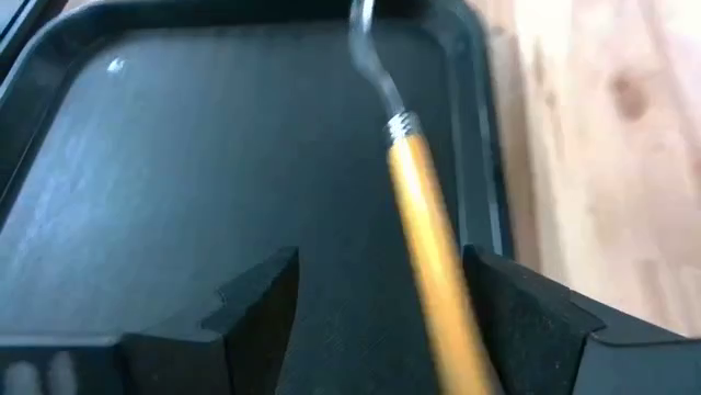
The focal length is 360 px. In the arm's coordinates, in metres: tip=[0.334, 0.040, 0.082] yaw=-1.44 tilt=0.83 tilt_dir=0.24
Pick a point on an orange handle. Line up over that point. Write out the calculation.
Orange handle: pixel (433, 263)
Going straight down, the gripper lands at: (393, 312)
Offset right in the picture ≈ 0.012 m
Offset up in the picture ≈ -0.006 m (measured parallel to the ground, though from here the point appears above the landing spot)
Picture right, in the arm's axes = (cos(yaw), sin(yaw)) = (cos(-1.44), sin(-1.44)) = (0.130, -0.991)
Picture up, in the arm's axes = (-sin(yaw), cos(yaw)) = (0.991, 0.130)
Move = offset right · picture right + offset up · picture up = 0.012 · (0.130, -0.991) + (-0.006) · (0.991, 0.130) = (-0.004, -0.013) m
Goal = tip + move = (0.334, 0.040) + (-0.004, -0.013) = (0.330, 0.027) m
Length of the move = √((-0.004)² + (-0.013)²) = 0.014 m
Already lined up (within 0.02 m)? 0.014 < 0.02, so yes
